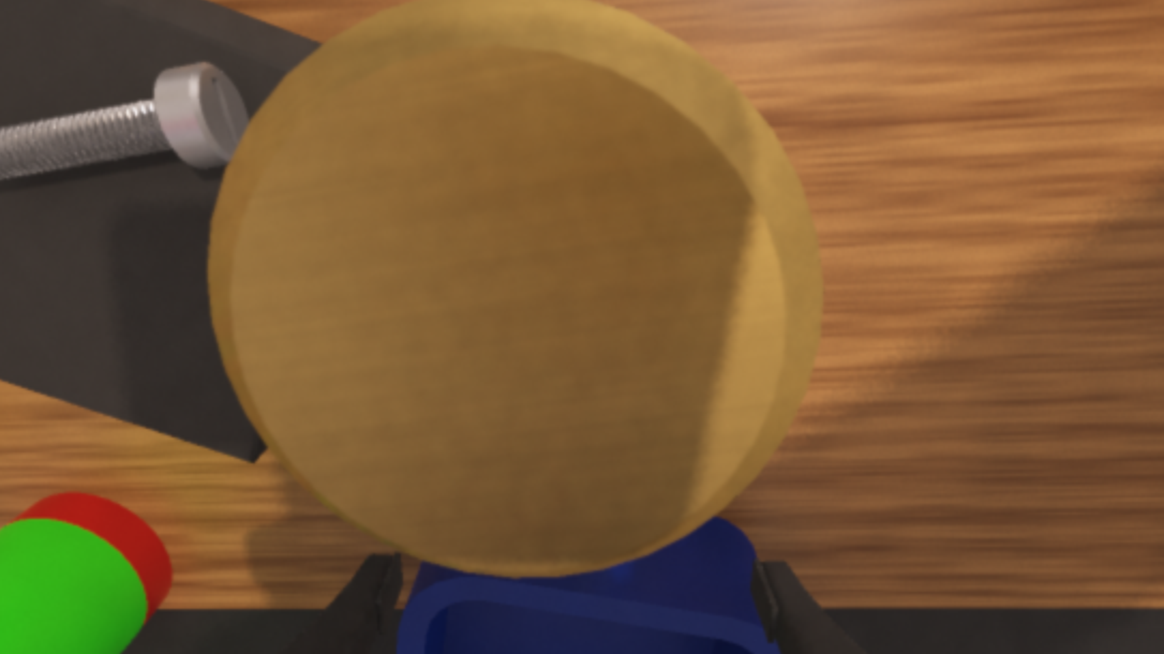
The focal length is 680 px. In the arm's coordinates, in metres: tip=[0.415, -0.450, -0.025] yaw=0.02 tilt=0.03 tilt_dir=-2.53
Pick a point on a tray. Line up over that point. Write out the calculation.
Tray: at (590, 650)
Where the gripper would land: (581, 445)
Error right in the image ≈ 0.004 m
Error up in the image ≈ -0.087 m
Image right, in the arm's axes = (cos(yaw), sin(yaw)) = (cos(0.02), sin(0.02)) = (1.000, 0.020)
Image up, in the arm's axes = (-sin(yaw), cos(yaw)) = (-0.020, 1.000)
Move = error right * image right + error up * image up = 0.004 * (1.000, 0.020) + (-0.087) * (-0.020, 1.000) = (0.006, -0.087) m
Goal = tip + move = (0.415, -0.450) + (0.006, -0.087) = (0.421, -0.537) m
Distance to move = sqrt(0.006^2 + (-0.087)^2) = 0.087 m
Already lined up (within 0.02 m)? 0.087 >= 0.02, so no
